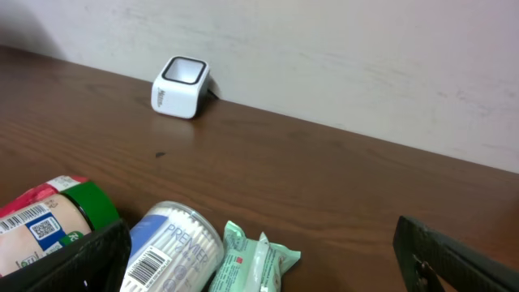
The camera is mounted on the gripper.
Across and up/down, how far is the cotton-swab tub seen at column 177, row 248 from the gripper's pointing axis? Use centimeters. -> The in-plane displacement from the gripper axis to the cotton-swab tub seen at column 177, row 248 amounts to 5.9 centimeters left and 7.8 centimeters down.
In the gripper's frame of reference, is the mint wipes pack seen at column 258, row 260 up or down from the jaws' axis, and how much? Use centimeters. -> In gripper coordinates, the vertical correction needed to align with the mint wipes pack seen at column 258, row 260 is 12.4 centimeters down.
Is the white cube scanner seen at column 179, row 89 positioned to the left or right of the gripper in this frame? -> Looks like left.
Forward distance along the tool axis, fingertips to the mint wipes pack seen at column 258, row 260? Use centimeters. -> 10.2 centimeters ahead.
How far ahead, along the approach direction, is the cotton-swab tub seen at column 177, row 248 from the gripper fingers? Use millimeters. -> The cotton-swab tub seen at column 177, row 248 is 71 millimeters ahead.
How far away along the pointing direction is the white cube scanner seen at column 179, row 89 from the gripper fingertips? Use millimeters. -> The white cube scanner seen at column 179, row 89 is 413 millimeters ahead.
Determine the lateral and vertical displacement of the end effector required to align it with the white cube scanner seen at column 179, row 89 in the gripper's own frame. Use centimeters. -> To center the white cube scanner seen at column 179, row 89 on the tool axis, the gripper moves 14.7 centimeters left and 3.8 centimeters down.
